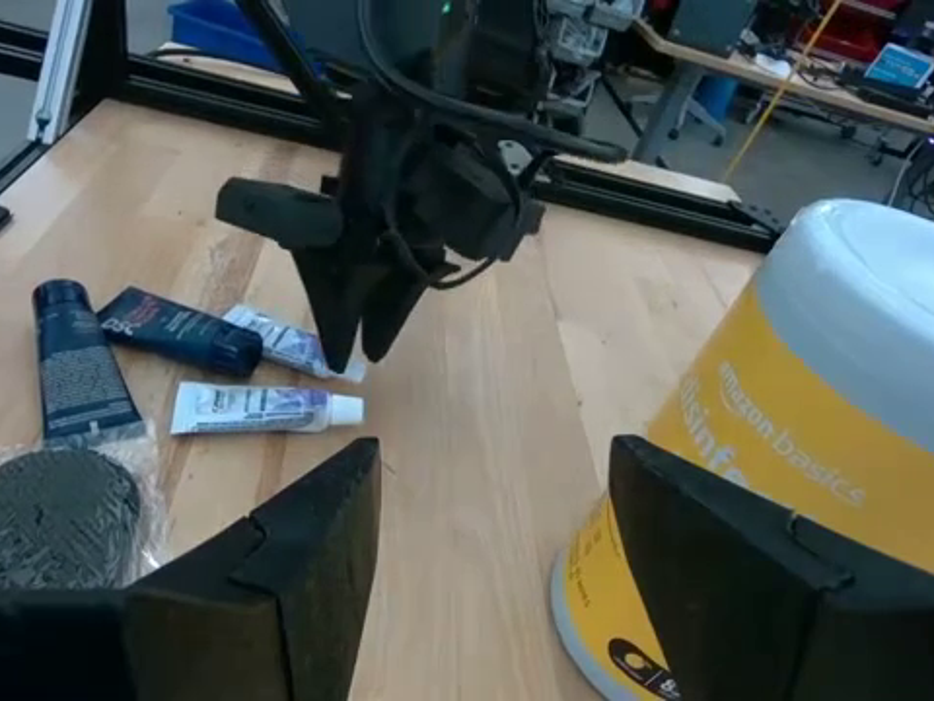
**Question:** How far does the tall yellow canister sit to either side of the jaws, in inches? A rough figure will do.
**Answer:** Right 4 inches

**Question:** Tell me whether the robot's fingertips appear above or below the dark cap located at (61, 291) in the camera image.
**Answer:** Below

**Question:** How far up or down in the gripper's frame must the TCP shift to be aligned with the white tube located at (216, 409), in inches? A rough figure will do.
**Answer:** Down 4 inches

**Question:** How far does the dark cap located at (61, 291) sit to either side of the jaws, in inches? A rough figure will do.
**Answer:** Left 9 inches

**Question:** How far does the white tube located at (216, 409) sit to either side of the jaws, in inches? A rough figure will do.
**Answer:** Left 5 inches

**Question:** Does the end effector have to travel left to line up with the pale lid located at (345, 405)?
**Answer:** Yes

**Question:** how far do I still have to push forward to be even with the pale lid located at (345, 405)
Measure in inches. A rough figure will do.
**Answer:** Approximately 9 inches

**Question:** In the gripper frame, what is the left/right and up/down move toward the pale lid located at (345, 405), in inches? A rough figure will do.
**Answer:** Left 2 inches, then down 4 inches

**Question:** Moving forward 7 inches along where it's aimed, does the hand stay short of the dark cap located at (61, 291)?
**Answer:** Yes

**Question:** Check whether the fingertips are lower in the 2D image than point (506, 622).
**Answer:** No

